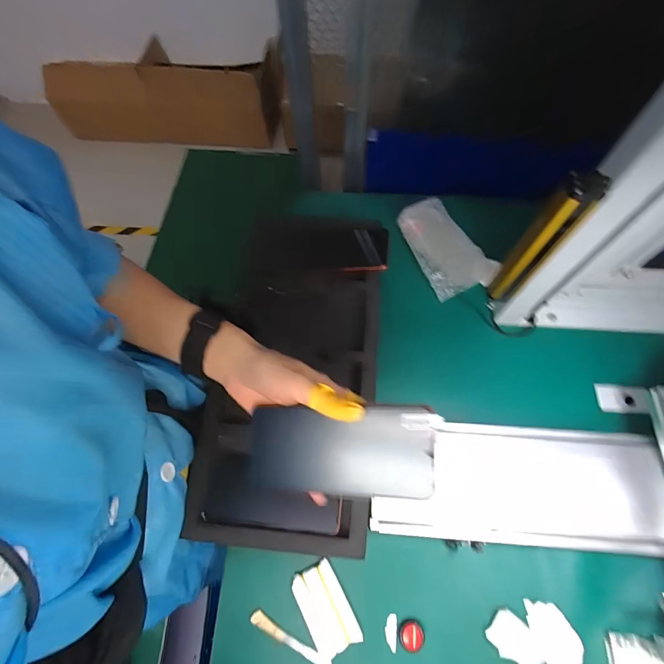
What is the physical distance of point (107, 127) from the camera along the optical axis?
5.143ft

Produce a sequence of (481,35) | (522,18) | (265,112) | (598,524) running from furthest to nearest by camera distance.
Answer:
(265,112), (481,35), (522,18), (598,524)

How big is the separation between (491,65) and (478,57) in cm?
6.6

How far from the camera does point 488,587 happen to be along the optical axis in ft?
1.48

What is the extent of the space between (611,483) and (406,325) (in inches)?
13.50

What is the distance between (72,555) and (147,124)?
179.9cm

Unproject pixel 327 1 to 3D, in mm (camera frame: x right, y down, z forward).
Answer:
(-7, -502, 545)

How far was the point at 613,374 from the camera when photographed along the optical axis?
55.2 cm

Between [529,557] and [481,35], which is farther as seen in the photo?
[481,35]

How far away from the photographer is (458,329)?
0.61 metres

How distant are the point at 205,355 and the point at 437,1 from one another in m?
1.25

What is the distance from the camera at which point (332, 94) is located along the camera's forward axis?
1238 mm

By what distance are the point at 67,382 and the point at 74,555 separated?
99mm

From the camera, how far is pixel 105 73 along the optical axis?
55.28 inches

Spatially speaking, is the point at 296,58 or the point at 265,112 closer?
the point at 296,58

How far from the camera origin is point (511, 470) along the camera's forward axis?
0.45m

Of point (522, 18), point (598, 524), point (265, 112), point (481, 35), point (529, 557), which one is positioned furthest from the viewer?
point (265, 112)

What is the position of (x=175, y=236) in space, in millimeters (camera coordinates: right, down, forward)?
(-385, -235, 884)

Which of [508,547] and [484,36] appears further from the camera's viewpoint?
[484,36]

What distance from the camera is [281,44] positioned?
1.07 metres

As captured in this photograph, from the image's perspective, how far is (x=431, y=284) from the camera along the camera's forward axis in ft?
2.02

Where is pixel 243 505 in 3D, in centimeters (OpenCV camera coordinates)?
(-10.7, 21.1, 43.7)

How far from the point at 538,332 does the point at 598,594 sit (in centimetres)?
35.3
